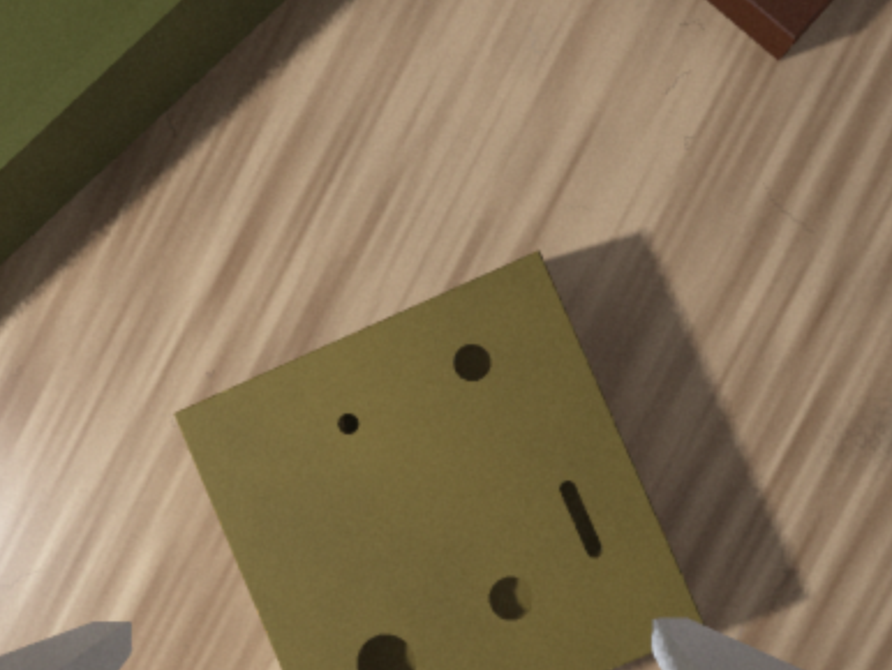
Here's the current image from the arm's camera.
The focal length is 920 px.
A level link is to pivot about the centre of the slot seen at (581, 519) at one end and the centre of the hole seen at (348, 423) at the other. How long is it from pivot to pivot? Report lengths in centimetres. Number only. 6.3
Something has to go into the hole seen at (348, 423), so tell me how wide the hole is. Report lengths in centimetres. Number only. 0.5
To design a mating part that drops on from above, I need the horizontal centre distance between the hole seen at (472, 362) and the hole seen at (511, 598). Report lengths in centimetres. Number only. 5.9
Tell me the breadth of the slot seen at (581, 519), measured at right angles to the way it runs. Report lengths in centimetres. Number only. 0.4
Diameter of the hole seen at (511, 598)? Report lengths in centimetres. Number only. 1.1
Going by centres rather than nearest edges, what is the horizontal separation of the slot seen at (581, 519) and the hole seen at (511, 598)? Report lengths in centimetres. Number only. 2.6
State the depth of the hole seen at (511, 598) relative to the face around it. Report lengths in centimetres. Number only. 0.5
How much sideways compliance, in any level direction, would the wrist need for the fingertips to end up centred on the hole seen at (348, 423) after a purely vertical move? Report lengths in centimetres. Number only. 3.9
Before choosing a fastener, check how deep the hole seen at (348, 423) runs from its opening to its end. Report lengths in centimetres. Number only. 0.8
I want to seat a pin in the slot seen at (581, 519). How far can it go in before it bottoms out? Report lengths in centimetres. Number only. 0.6
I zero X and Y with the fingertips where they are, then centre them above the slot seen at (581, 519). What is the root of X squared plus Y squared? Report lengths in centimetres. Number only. 3.6
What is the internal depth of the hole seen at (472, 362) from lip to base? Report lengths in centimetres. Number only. 0.7
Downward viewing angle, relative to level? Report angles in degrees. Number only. 84
